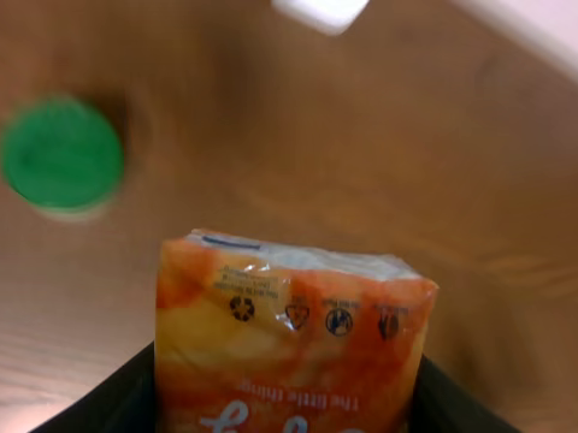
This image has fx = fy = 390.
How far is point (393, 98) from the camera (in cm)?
41.5
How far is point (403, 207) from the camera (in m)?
0.411
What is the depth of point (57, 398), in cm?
28.3
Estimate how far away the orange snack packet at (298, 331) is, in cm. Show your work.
Actual size: about 4.8 cm
Edge pixels: (155, 331), (425, 331)
Apparent size = 425 - 155 = 270 px
Distance = focal length * actual size / apparent size = 390 * 4.8 / 270 = 6.9 cm
